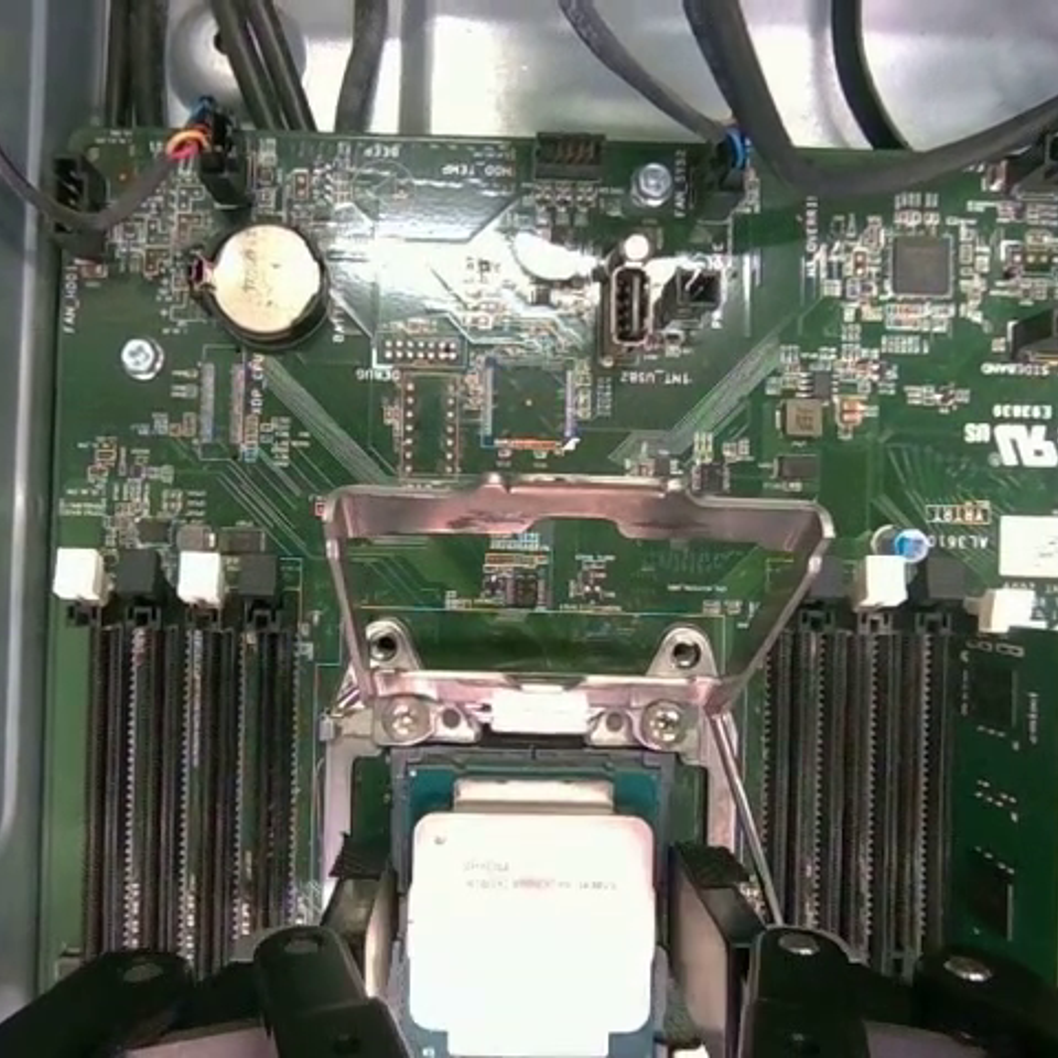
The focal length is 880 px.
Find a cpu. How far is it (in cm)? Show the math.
Position in the image: (530, 913)
Opposite edges: (406, 933), (655, 933)
Size in pixels = 655 − 406 = 249 px
Physical size ≈ 4.3 cm
Distance = focal length × physical size / size in pixels = 880 × 4.3 / 249 = 15.2 cm
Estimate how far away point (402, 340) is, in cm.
16.5
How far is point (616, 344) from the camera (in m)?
0.154
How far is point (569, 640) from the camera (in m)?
0.165
